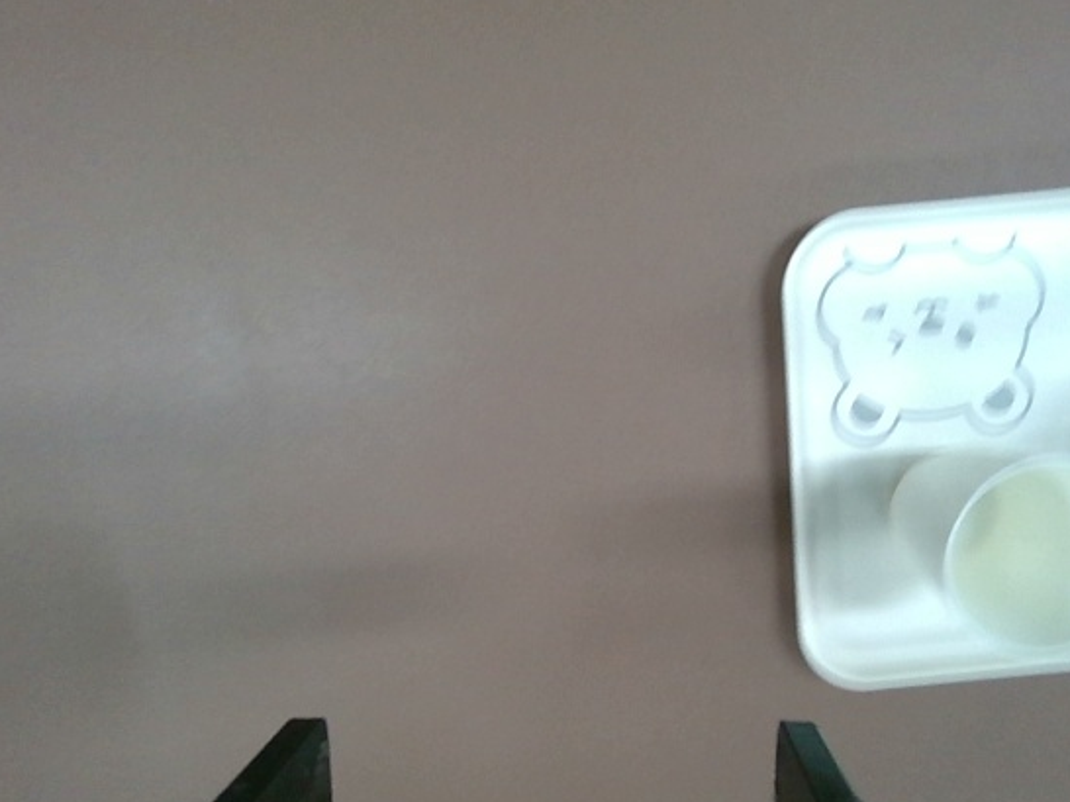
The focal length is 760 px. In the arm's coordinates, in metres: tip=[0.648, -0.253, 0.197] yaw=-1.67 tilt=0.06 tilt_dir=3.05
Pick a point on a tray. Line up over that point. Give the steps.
Tray: pixel (1061, 310)
Spot straight below the gripper: (578, 543)
Gap right in the picture ≈ 0.223 m
Gap up in the picture ≈ 0.107 m
Picture right, in the arm's axes = (cos(yaw), sin(yaw)) = (cos(-1.67), sin(-1.67)) = (-0.099, -0.995)
Picture up, in the arm's axes = (-sin(yaw), cos(yaw)) = (0.995, -0.099)
Move = gap right · picture right + gap up · picture up = 0.223 · (-0.099, -0.995) + 0.107 · (0.995, -0.099) = (0.084, -0.232) m
Target = tip + move = (0.648, -0.253) + (0.084, -0.232) = (0.732, -0.485) m
Distance to move = √(0.084² + (-0.232)²) = 0.247 m
Lined up already (within 0.02 m)? 0.247 ≥ 0.02, so no
